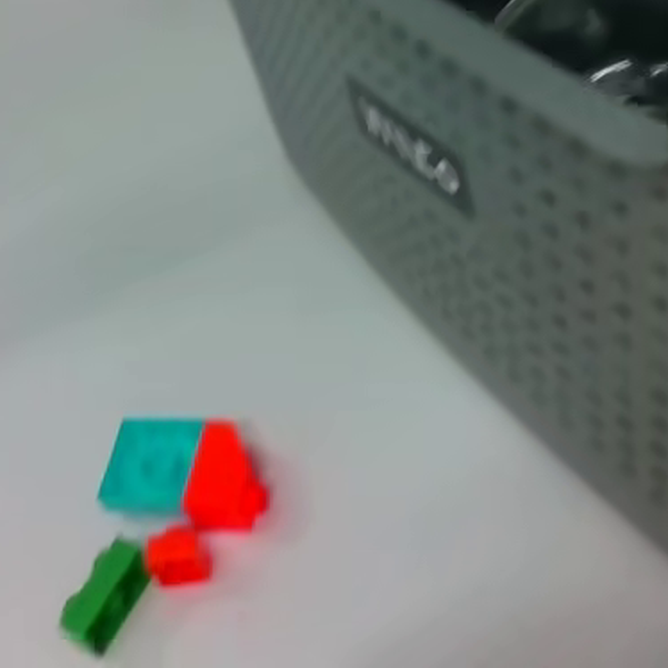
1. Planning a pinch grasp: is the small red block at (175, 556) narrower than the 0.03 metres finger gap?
yes
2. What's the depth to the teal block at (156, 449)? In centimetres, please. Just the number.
34.8
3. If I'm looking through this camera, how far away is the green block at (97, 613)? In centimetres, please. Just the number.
31.0
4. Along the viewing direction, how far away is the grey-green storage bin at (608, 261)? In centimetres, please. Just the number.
22.2
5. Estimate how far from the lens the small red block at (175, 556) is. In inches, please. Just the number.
12.4
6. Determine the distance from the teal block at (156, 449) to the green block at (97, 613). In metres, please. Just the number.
0.057
